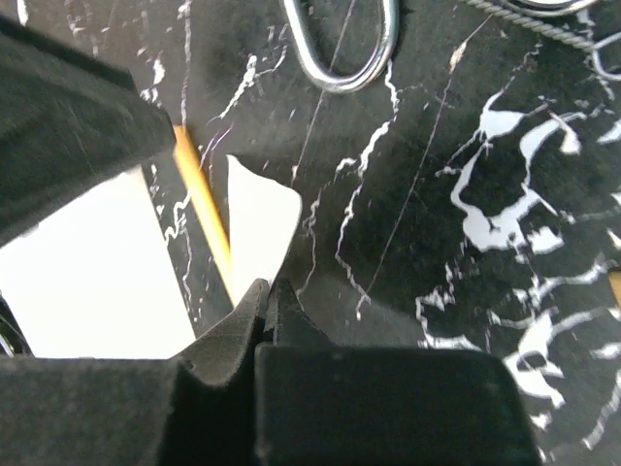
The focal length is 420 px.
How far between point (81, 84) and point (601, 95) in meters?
0.12

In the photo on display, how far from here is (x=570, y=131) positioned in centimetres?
10.1

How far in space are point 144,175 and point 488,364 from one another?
0.19 meters

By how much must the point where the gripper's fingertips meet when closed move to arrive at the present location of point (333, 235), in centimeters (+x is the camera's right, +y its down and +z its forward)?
(2.2, -1.8, 0.2)

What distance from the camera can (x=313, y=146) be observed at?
0.458 feet

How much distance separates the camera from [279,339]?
0.09 m

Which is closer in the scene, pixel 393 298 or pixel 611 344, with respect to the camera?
pixel 611 344

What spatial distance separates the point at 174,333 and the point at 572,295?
185 mm

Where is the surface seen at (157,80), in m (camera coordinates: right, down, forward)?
(-0.061, -0.060, 0.164)

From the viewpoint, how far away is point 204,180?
6.76 inches

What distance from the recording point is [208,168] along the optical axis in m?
0.17

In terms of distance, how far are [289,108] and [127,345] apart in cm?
19.3

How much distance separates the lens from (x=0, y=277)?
31.5 centimetres

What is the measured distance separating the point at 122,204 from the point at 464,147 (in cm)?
15.7

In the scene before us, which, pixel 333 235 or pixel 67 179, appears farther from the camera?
pixel 333 235

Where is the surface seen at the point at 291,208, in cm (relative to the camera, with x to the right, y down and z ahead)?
(-0.7, -0.9, 15.5)

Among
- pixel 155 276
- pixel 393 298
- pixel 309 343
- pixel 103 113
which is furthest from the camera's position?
pixel 155 276

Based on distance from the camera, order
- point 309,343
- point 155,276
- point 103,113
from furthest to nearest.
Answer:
point 155,276 > point 103,113 > point 309,343

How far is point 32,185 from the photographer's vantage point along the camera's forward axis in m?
0.10

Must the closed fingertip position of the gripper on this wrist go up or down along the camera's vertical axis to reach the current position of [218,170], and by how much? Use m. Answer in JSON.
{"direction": "up", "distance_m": 0.044}

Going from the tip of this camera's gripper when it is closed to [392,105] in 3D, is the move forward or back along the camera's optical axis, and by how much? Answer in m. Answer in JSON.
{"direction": "back", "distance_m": 0.028}

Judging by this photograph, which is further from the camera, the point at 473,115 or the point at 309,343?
the point at 473,115

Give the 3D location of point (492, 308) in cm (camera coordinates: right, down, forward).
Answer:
(5.5, 2.3, 13.0)

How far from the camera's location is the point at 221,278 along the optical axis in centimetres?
19.5

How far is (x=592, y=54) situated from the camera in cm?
9.3

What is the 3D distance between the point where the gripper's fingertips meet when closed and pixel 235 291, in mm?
46

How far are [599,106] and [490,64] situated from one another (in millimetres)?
26
